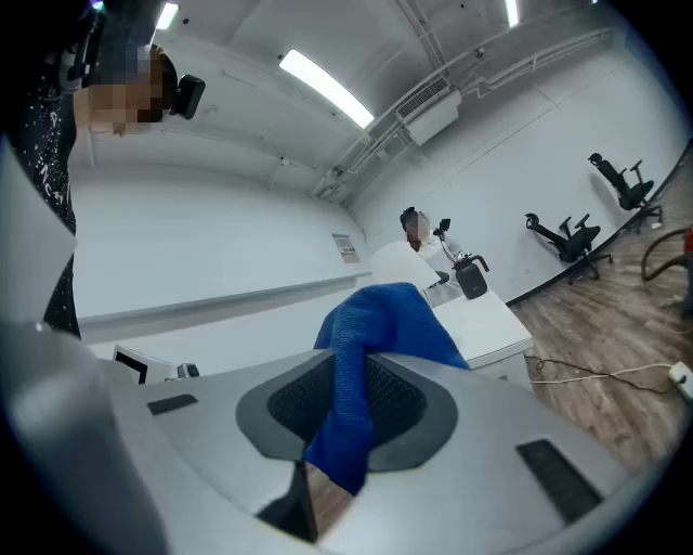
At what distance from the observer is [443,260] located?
1.320 meters

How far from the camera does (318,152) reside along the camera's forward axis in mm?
2242

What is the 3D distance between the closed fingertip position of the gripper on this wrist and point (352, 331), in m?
0.021

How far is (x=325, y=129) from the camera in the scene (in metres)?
1.934

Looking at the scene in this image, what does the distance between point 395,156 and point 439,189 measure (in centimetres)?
102.4

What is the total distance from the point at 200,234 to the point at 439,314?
81.93 inches

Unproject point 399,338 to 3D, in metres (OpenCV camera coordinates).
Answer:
(0.033, 0.045, 0.104)

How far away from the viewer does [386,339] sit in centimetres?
10.0

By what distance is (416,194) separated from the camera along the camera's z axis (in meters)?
2.591

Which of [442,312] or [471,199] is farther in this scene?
[471,199]

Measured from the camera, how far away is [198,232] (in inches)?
48.82

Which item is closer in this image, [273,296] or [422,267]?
[422,267]

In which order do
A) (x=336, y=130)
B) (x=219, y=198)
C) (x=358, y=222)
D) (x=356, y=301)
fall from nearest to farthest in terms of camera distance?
(x=356, y=301), (x=219, y=198), (x=336, y=130), (x=358, y=222)

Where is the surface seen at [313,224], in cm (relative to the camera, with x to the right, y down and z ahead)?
(-55.8, -73.5, 245.6)

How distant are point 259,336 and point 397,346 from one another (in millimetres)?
1648

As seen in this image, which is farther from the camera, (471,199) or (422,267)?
(471,199)

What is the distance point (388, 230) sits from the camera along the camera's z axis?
3.007m

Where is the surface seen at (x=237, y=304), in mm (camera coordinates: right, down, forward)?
(-1067, 303, 1377)

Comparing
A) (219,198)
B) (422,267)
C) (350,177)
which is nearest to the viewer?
(422,267)

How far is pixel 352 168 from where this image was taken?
8.680 ft

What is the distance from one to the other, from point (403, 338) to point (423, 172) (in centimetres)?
318.1

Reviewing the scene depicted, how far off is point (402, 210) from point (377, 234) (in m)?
0.662

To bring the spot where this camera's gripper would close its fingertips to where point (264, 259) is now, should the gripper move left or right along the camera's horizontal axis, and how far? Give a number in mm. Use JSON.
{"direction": "left", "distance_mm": 905}

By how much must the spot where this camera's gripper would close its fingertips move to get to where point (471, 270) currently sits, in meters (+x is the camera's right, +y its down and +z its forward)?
(0.669, -0.063, 0.666)

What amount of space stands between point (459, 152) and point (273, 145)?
2.855 metres

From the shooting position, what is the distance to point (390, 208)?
2927 millimetres

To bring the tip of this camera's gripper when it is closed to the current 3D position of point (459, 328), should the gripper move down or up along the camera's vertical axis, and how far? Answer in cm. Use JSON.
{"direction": "down", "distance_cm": 16.0}
